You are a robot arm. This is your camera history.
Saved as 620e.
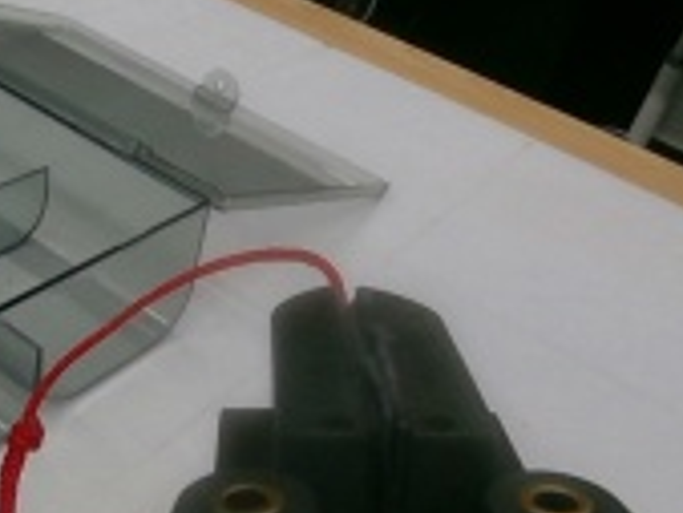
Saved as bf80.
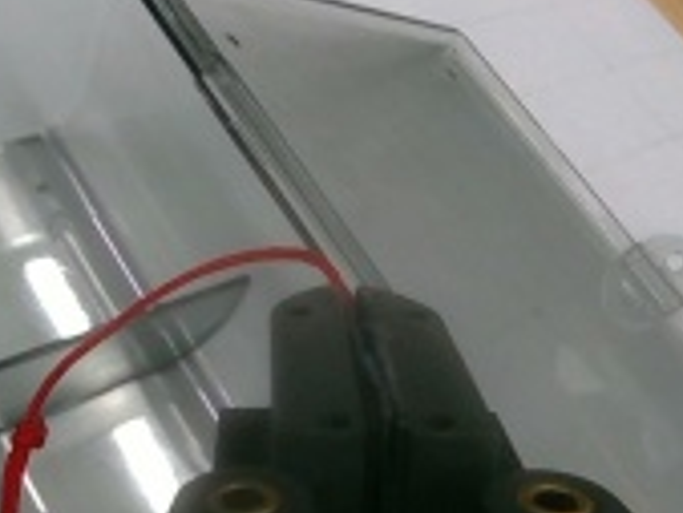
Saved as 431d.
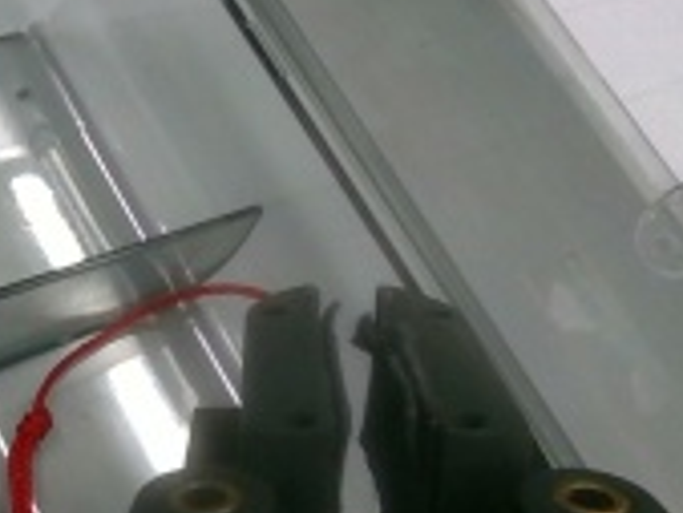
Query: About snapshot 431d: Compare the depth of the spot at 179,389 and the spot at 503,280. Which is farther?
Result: Checking the spot at 179,389 against the spot at 503,280, the farther from the camera turns out to be the spot at 503,280.
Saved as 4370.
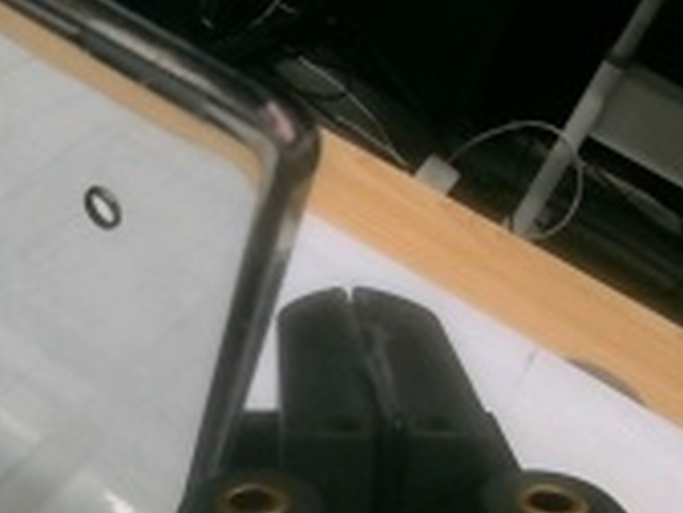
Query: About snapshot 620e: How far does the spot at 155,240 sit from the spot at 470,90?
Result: Between the spot at 470,90 and the spot at 155,240, the distance is 33.5 cm.
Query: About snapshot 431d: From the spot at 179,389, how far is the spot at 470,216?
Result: Between the spot at 179,389 and the spot at 470,216, the distance is 8.1 cm.
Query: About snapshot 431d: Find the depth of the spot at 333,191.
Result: Relative to the camera, the spot at 333,191 sits at a depth of 12.2 cm.
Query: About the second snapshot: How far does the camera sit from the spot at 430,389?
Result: The camera sees the spot at 430,389 at a depth of 8.7 cm.
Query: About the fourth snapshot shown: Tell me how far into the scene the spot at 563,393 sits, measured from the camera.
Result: The spot at 563,393 sits 31.3 cm from the camera.
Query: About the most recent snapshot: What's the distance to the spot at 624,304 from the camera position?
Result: The estimated depth of the spot at 624,304 from the camera is 40.4 cm.
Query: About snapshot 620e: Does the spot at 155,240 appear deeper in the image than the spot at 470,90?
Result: Nope
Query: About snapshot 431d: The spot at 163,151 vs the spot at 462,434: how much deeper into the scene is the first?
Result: From the viewpoint, the spot at 163,151 is farther than the spot at 462,434 by approximately 7.8 cm.
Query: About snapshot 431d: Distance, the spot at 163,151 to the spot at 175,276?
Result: A straight line from the spot at 163,151 to the spot at 175,276 would be 2.6 cm long.
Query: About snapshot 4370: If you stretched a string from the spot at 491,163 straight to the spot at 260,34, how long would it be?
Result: The vector from the spot at 491,163 to the spot at 260,34 has a length of 55.5 cm.
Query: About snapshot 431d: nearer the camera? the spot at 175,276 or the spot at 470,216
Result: In the comparison between the spot at 175,276 and the spot at 470,216, the closer to the camera is the spot at 175,276.
